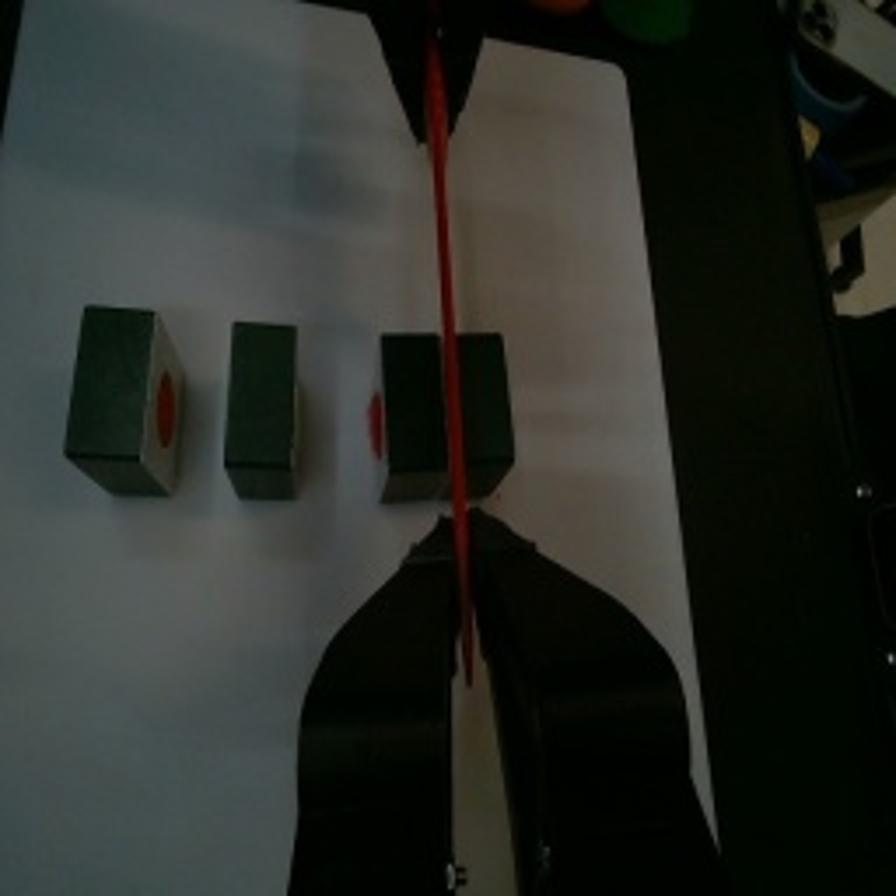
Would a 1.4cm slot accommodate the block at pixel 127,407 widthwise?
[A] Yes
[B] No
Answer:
B
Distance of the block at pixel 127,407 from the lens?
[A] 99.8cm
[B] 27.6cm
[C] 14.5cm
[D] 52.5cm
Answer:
C
